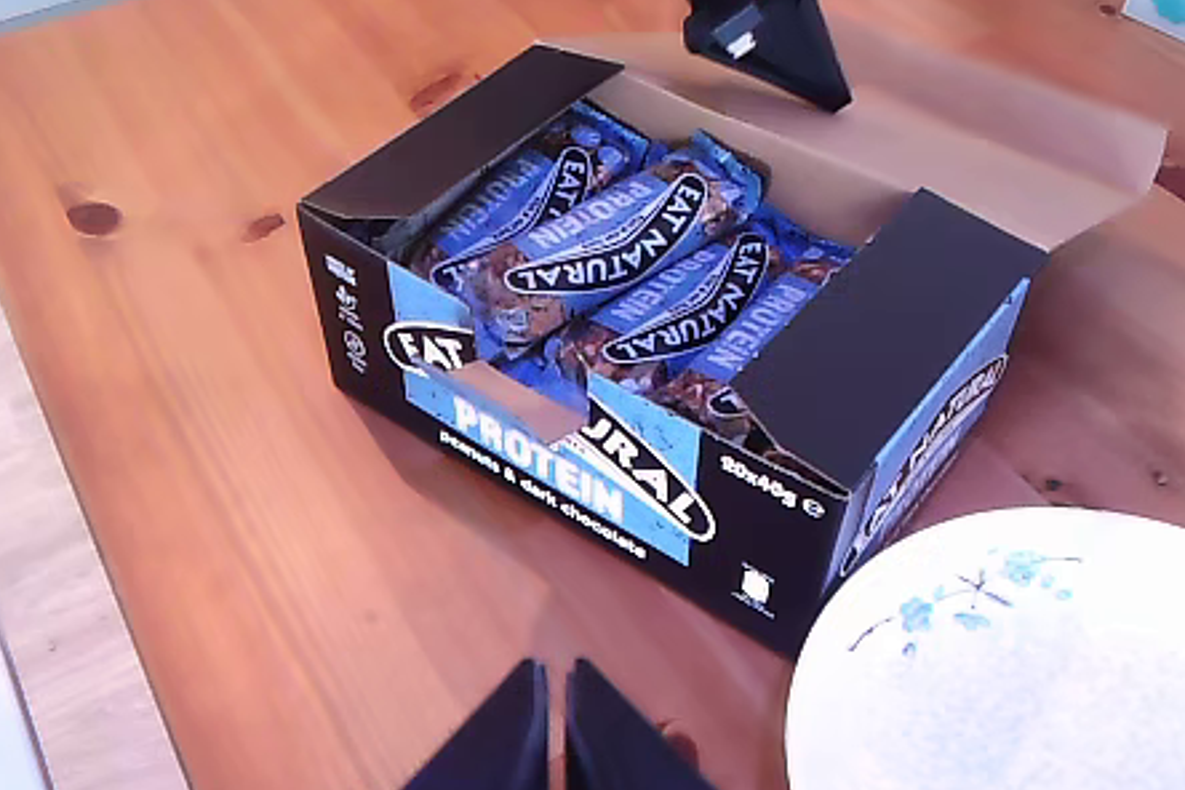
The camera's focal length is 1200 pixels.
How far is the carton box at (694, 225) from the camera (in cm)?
46.2
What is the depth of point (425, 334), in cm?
42.9
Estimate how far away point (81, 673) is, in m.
1.25
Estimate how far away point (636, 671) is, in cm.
41.0
